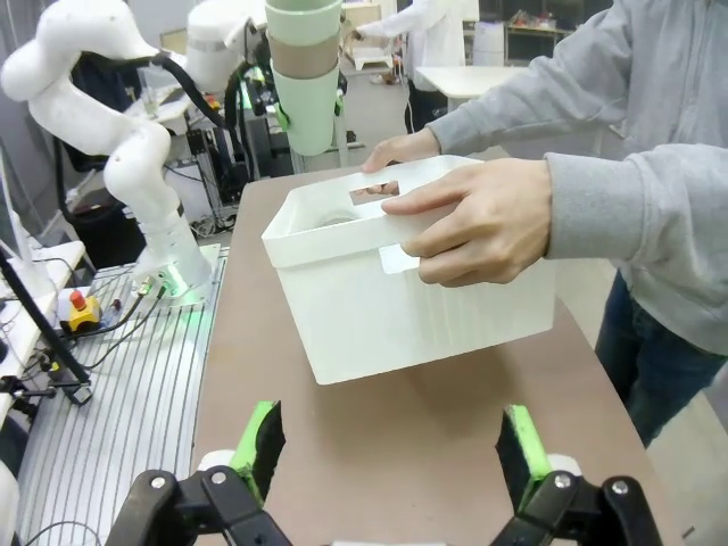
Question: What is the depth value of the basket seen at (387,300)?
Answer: approx. 38.0 cm

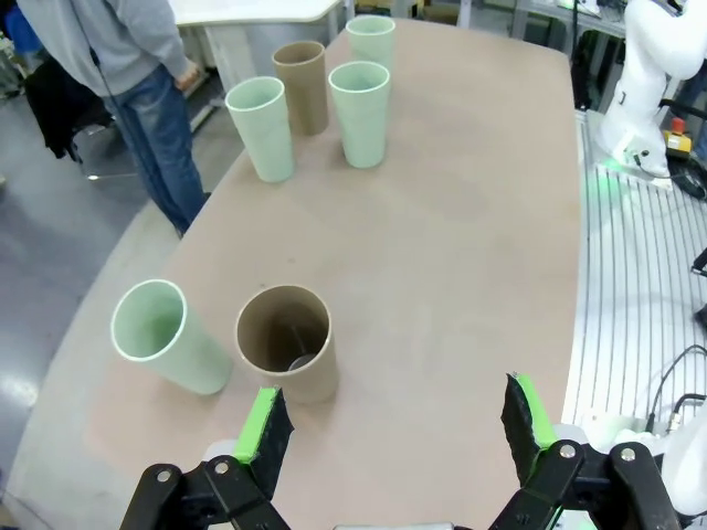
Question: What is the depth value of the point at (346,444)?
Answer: approx. 43.3 cm

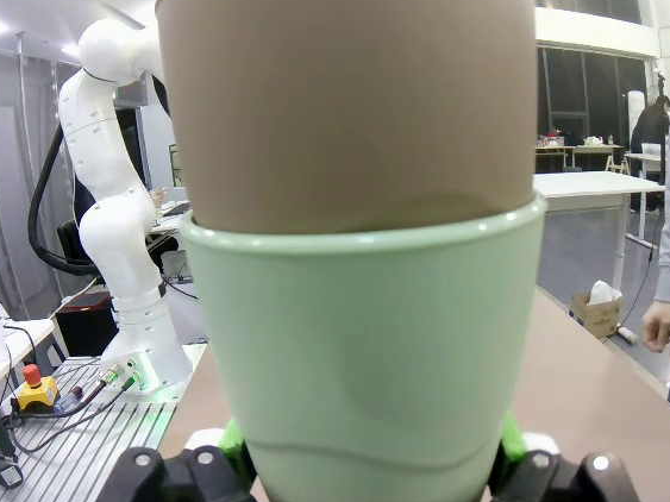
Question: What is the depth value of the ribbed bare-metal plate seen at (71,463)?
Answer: approx. 57.6 cm

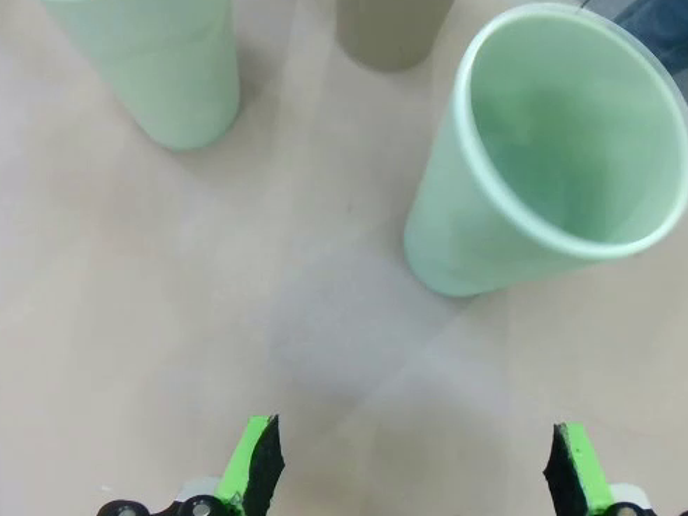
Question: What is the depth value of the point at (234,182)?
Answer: approx. 29.2 cm

